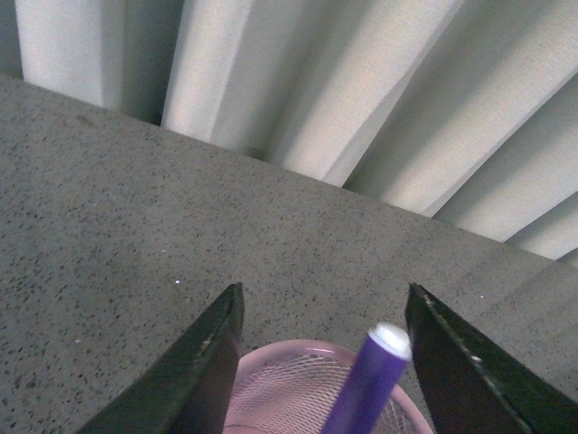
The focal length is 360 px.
> i need the depth for the spot at 36,97
[A] 0.493 m
[B] 0.298 m
[C] 0.109 m
[D] 0.180 m
B
> is the camera less than 0.1 m away from the spot at 143,361
[A] No
[B] Yes
A
> Measure how much further back the spot at 512,253 is relative to the spot at 75,248.
[A] 0.146 m
[B] 0.247 m
[C] 0.087 m
B
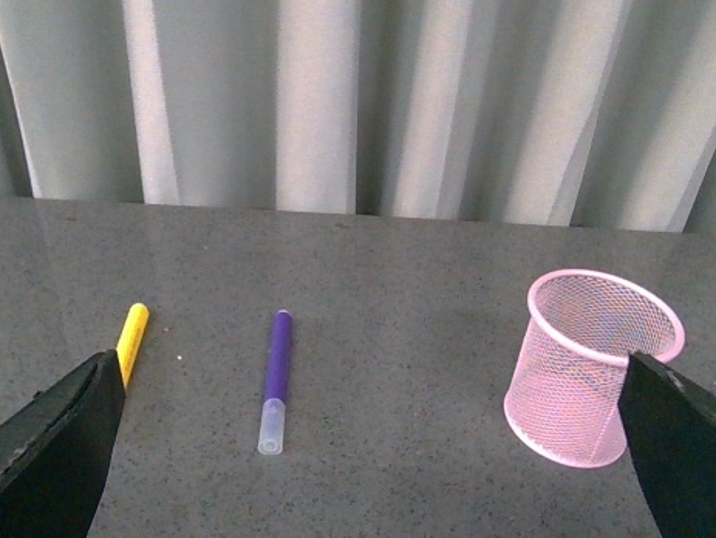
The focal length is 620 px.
> i need the depth for the spot at 492,407
[A] 0.913 m
[B] 3.774 m
[C] 1.856 m
[D] 0.449 m
D
> is the camera less than 0.3 m away from the spot at 214,229
[A] Yes
[B] No
B
> Measure how much further back the spot at 554,93 is relative to the spot at 183,323.
[A] 0.358 m
[B] 0.645 m
[C] 0.199 m
[D] 0.110 m
D
